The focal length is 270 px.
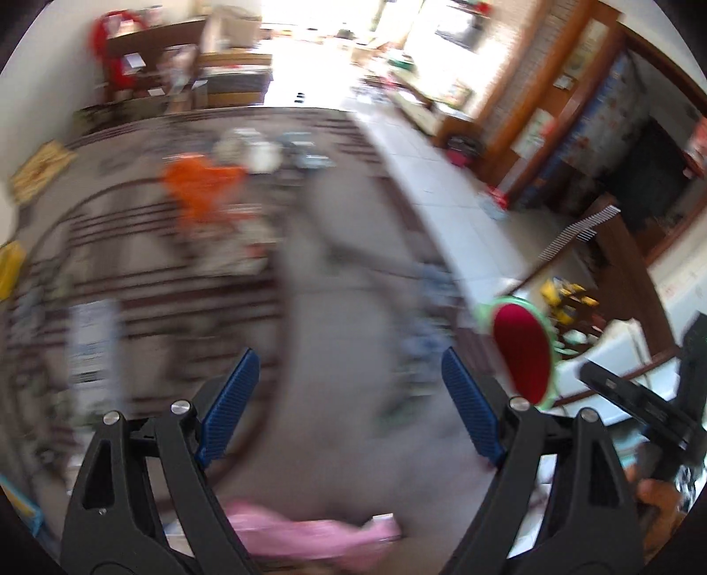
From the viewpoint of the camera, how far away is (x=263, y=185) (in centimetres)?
36.3

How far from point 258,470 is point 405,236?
1.122 ft

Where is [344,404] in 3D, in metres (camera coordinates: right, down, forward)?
(-0.006, 0.121, 0.239)

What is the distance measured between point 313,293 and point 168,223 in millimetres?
213

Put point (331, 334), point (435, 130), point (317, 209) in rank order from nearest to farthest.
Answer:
point (331, 334) → point (317, 209) → point (435, 130)

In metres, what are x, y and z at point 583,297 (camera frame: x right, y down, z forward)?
(0.580, 0.049, 0.496)

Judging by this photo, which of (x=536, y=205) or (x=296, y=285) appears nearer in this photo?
(x=296, y=285)

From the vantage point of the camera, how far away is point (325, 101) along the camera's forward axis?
7.668 ft

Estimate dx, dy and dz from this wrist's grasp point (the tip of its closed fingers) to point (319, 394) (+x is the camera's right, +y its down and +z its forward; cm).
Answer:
(-3.0, 7.5, 10.8)

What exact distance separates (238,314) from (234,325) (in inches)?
0.50

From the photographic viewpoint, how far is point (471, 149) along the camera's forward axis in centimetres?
208.6

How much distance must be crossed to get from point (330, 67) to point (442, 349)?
13.649 feet

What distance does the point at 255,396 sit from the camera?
0.220 metres

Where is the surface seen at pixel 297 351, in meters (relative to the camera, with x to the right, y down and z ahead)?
(-0.052, 0.072, 0.255)

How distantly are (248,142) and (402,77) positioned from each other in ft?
10.331

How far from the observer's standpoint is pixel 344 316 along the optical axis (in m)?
0.290

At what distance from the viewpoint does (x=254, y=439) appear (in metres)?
0.198

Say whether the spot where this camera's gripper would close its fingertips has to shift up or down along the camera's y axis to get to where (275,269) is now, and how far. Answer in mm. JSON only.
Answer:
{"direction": "up", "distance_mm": 44}

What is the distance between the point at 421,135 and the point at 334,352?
2766mm

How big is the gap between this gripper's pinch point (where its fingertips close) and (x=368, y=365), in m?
0.148

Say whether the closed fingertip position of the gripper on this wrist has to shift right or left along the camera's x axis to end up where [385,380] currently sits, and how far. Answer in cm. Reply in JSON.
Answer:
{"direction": "right", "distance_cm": 3.5}

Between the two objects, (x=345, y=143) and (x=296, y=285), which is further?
(x=345, y=143)

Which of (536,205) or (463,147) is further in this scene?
(536,205)

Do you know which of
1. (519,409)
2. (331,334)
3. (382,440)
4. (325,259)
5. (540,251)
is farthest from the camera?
(540,251)

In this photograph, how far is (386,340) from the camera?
0.944ft

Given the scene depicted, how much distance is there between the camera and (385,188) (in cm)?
43.5

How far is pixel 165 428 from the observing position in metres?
0.058
